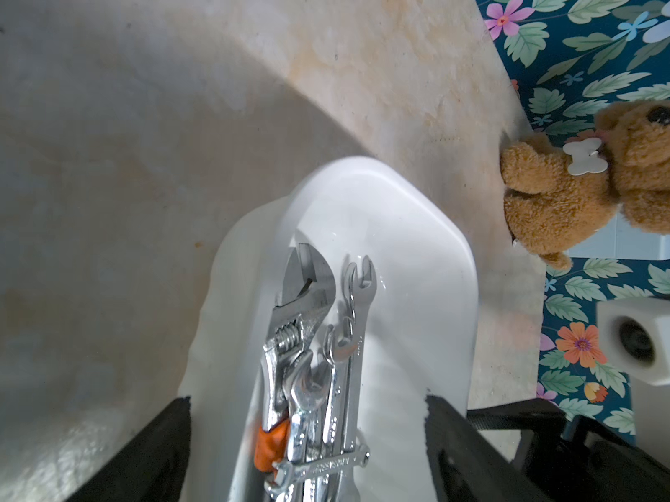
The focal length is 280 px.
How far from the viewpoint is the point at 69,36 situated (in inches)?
3.57

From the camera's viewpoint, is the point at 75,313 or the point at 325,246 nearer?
the point at 75,313

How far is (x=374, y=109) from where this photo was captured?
0.207 metres

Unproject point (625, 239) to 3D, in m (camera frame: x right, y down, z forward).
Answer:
(0.437, -0.017, 0.451)

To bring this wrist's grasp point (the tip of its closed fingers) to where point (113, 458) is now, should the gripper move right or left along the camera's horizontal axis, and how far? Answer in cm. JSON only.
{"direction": "left", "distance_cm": 4.8}

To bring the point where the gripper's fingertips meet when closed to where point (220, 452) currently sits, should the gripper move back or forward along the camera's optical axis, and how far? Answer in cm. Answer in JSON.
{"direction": "back", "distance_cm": 1.7}

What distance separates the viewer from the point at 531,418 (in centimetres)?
15.8

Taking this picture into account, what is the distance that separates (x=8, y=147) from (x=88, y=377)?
76 millimetres

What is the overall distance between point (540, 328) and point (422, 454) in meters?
0.602

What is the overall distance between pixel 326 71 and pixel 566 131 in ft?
2.034

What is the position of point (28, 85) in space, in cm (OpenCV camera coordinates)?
(-9.9, -5.0, 8.4)

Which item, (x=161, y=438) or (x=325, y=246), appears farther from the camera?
(x=325, y=246)

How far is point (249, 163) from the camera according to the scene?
5.49 inches

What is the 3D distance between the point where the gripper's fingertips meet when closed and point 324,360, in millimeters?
81

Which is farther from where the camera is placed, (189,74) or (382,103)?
(382,103)

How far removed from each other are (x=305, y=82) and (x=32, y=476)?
19.8cm

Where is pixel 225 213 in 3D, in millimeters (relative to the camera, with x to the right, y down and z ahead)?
(-53, -17, 131)

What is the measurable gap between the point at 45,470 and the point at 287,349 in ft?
0.319

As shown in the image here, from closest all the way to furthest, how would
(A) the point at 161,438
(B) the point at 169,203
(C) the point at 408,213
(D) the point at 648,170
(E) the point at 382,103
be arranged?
(A) the point at 161,438
(B) the point at 169,203
(C) the point at 408,213
(E) the point at 382,103
(D) the point at 648,170

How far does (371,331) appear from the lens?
211mm

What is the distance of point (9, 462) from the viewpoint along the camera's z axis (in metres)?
0.083

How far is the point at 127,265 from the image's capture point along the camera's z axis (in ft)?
0.342

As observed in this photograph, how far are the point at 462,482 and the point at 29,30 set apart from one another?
0.604ft

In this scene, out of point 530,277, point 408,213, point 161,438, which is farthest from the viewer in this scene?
point 530,277

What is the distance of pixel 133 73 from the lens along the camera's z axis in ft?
0.341

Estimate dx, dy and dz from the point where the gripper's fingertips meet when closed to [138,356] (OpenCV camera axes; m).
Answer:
(-0.073, -0.011, 0.013)

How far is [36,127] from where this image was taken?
0.281 ft
